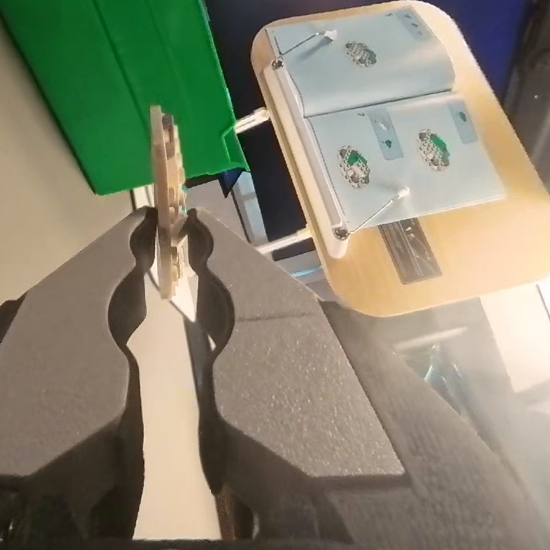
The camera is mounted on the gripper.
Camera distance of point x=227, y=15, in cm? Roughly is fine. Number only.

134

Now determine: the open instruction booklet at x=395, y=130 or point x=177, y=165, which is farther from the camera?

open instruction booklet at x=395, y=130

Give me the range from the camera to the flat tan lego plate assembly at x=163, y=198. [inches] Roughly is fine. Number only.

5

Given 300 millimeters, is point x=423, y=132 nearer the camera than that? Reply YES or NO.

NO

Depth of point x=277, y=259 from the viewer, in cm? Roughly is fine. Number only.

239

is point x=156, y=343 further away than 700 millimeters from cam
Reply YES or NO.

NO

